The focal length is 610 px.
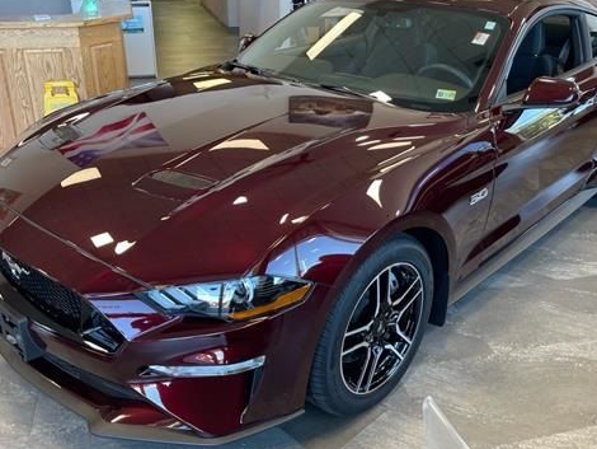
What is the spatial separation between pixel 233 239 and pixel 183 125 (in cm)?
73

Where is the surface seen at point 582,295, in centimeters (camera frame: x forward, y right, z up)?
(285, 132, -33)

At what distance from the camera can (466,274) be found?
93.9 inches

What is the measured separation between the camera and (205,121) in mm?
2178

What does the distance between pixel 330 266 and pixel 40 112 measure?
3.43 meters

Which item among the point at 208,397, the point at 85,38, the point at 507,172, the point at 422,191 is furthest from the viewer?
the point at 85,38

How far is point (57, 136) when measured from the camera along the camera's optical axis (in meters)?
2.18

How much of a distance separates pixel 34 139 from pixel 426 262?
146 centimetres

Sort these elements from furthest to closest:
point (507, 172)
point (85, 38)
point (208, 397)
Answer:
point (85, 38)
point (507, 172)
point (208, 397)

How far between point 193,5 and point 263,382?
15.9 m

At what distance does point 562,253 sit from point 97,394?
2498 mm

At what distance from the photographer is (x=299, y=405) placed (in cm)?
177

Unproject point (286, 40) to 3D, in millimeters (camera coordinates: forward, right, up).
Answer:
(2920, -58, 890)

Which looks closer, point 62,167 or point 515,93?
point 62,167

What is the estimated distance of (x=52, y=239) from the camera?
5.50 ft

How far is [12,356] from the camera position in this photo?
6.12ft

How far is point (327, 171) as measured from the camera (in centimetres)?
183

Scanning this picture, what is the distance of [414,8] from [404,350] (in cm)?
146

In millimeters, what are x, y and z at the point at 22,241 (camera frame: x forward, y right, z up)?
(1718, -771, -45)

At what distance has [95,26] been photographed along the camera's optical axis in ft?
14.1

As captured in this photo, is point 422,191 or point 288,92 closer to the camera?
point 422,191

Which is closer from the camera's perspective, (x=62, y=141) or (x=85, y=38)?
(x=62, y=141)

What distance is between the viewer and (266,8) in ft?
24.9
